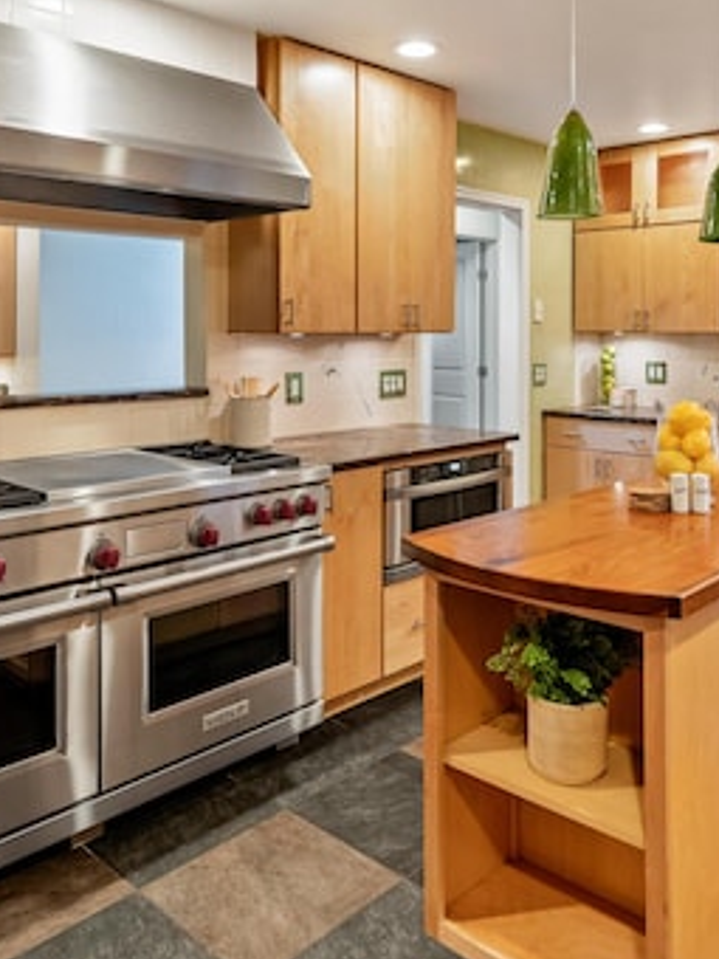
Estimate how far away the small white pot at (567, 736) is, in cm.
169.9
